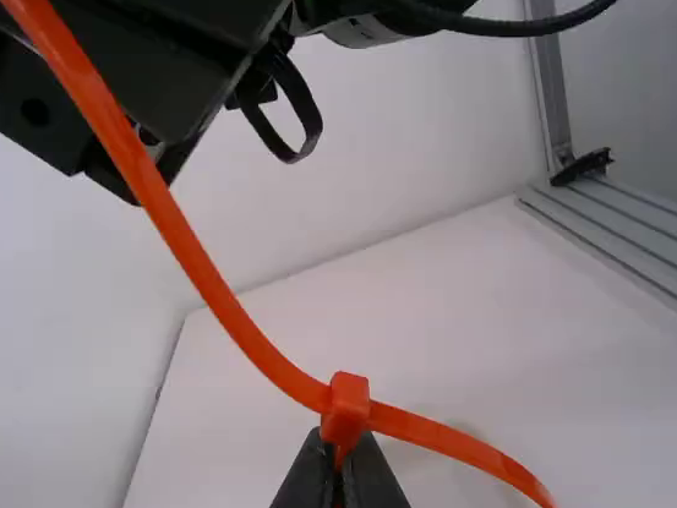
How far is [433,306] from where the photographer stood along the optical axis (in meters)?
0.68

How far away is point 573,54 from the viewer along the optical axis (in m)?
0.81

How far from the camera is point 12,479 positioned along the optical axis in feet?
1.44

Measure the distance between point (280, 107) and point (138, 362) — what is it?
47.0 centimetres

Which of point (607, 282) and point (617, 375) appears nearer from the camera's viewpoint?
point (617, 375)

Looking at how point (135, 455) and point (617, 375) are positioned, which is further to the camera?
point (135, 455)

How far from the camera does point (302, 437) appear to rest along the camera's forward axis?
1.770ft

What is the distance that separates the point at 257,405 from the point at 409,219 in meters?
0.47

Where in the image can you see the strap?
[216, 282]

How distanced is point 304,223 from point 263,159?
0.14 meters

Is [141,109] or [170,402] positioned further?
[170,402]

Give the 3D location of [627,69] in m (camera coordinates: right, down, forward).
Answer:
(0.503, -0.321, 0.838)

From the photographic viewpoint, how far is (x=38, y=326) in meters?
0.55

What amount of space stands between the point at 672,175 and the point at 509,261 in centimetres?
48.3

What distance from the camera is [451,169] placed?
884 millimetres

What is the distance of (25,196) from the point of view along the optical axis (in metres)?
0.63

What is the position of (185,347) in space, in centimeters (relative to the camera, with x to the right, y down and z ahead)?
(-26.8, 16.3, 83.0)

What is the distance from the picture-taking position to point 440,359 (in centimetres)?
57.9
